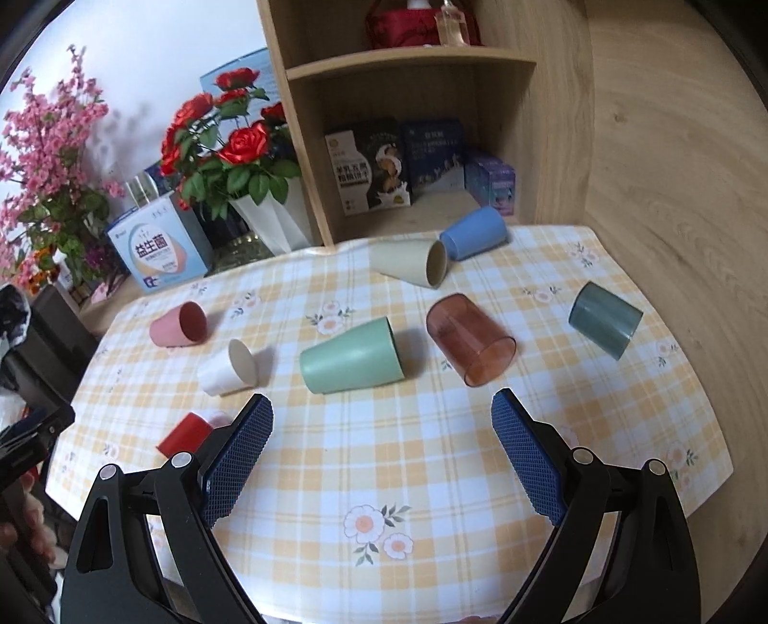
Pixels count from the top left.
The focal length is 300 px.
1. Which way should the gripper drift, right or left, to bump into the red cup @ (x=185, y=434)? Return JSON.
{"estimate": "left"}
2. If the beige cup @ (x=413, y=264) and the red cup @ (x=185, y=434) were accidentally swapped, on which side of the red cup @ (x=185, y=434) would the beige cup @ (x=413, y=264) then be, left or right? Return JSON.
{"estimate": "left"}
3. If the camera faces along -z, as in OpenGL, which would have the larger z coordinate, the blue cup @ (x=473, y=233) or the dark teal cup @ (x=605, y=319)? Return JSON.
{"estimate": "the dark teal cup"}
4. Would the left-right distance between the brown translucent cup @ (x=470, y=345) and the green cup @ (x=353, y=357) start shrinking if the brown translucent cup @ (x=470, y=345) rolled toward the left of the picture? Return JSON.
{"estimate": "yes"}
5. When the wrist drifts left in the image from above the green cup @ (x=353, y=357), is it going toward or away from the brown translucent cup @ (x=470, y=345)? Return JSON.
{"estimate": "away from"}
